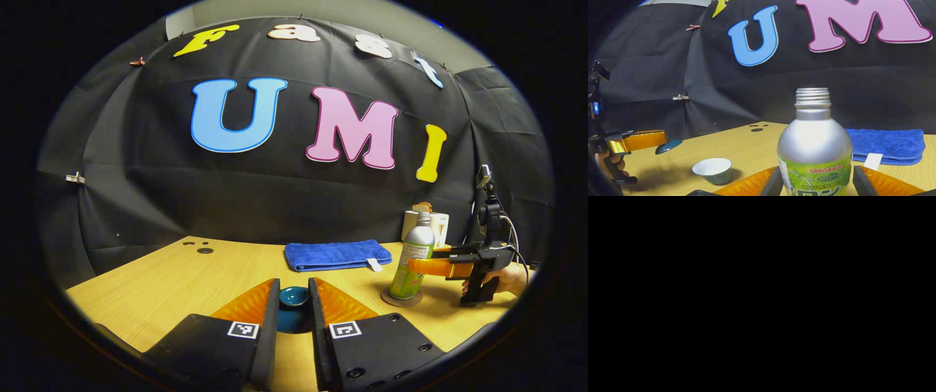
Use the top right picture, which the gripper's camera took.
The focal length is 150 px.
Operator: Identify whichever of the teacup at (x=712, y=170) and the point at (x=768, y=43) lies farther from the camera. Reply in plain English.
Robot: The point at (x=768, y=43) is deeper.
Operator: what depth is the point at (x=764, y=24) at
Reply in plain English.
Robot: Its depth is about 0.521 m.
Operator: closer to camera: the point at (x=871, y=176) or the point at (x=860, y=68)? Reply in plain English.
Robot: Should be the point at (x=871, y=176).
